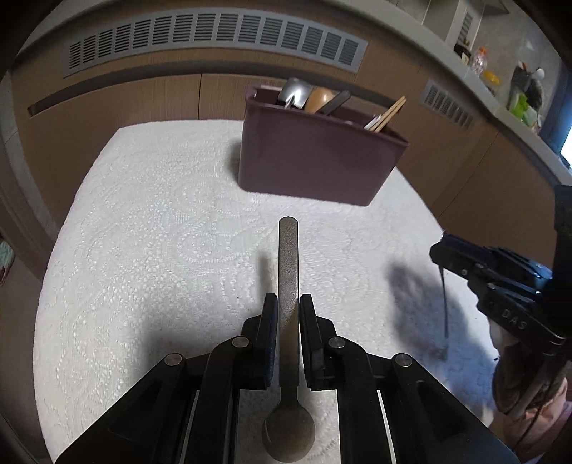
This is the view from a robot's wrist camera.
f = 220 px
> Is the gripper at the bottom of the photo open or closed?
It is mostly closed, with only a narrow gap between its two black fingers.
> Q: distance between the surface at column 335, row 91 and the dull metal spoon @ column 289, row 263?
16.2 inches.
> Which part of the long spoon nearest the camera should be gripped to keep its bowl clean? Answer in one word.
Handle
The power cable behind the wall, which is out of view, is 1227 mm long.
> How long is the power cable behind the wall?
1227 mm
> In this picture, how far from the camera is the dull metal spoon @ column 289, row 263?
5.2 inches.
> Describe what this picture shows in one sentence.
Two black gripper fingers are on either side of a long spoon's handle above a white textured surface, with a dark purple container of utensils behind and a black camera-like device at the right.
